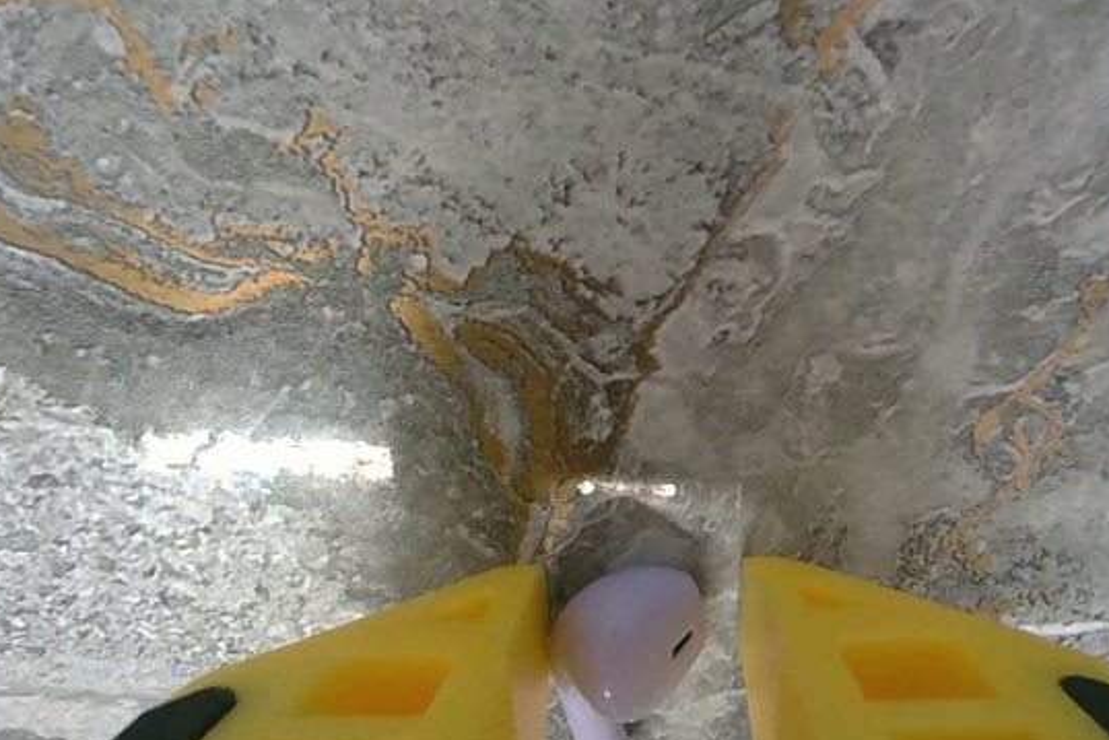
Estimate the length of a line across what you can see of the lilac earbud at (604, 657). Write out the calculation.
Physical span: about 1.4 cm
Edges: (555, 628), (668, 694)
Span in the image = sqrt((668 - 555)^2 + (694 - 628)^2) = 131 px
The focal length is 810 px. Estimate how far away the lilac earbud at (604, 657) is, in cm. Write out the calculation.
Depth = focal length * physical span / span in the image = 810 * 1.4 / 131 = 8.7 cm
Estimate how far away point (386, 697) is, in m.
0.072
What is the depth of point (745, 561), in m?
0.089
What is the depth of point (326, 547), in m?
0.091
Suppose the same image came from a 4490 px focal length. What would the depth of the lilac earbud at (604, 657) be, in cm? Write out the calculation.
Depth = focal length * physical span / span in the image = 4490 * 1.4 / 131 = 48.0 cm
